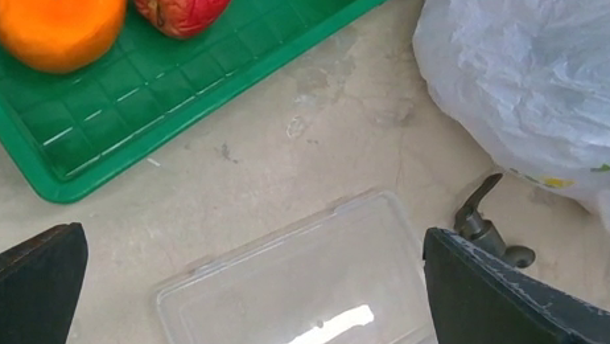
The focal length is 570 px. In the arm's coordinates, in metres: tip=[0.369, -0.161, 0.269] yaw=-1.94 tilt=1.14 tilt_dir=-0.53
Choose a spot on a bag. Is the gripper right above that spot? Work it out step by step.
Bag: at (589, 15)
Where the gripper would land: (136, 277)
Error right in the image ≈ 0.245 m
Error up in the image ≈ 0.158 m
Image right, in the arm's axes = (cos(yaw), sin(yaw)) = (cos(-1.94), sin(-1.94)) = (-0.361, -0.933)
Image up, in the arm's axes = (-sin(yaw), cos(yaw)) = (0.933, -0.361)
Move = error right * image right + error up * image up = 0.245 * (-0.361, -0.933) + 0.158 * (0.933, -0.361) = (0.059, -0.286) m
Target = tip + move = (0.369, -0.161) + (0.059, -0.286) = (0.428, -0.447) m
Length of the move = sqrt(0.059^2 + (-0.286)^2) = 0.292 m
Lined up (within 0.02 m)? 0.292 >= 0.02, so no
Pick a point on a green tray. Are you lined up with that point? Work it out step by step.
Green tray: at (81, 122)
Where the gripper would land: (136, 277)
Error right in the image ≈ -0.044 m
Error up in the image ≈ 0.101 m
Image right, in the arm's axes = (cos(yaw), sin(yaw)) = (cos(-1.94), sin(-1.94)) = (-0.361, -0.933)
Image up, in the arm's axes = (-sin(yaw), cos(yaw)) = (0.933, -0.361)
Move = error right * image right + error up * image up = -0.044 * (-0.361, -0.933) + 0.101 * (0.933, -0.361) = (0.110, 0.005) m
Target = tip + move = (0.369, -0.161) + (0.110, 0.005) = (0.479, -0.156) m
Length of the move = sqrt(0.110^2 + 0.005^2) = 0.110 m
Lined up (within 0.02 m)? 0.110 >= 0.02, so no
